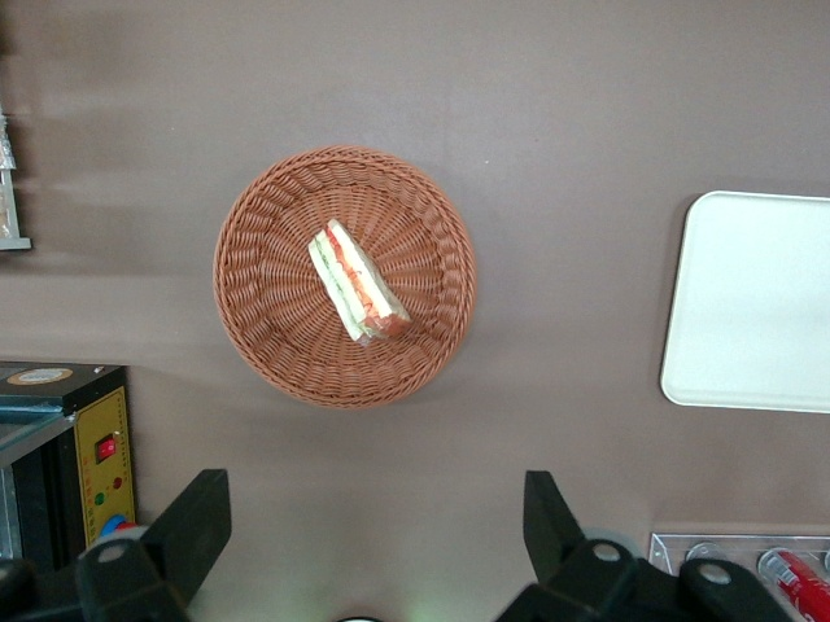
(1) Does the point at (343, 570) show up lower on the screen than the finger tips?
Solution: yes
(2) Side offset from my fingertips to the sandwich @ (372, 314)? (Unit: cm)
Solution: 3 centimeters left
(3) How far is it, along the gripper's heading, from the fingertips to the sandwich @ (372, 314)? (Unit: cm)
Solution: ~34 centimeters
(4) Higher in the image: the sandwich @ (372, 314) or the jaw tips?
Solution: the sandwich @ (372, 314)
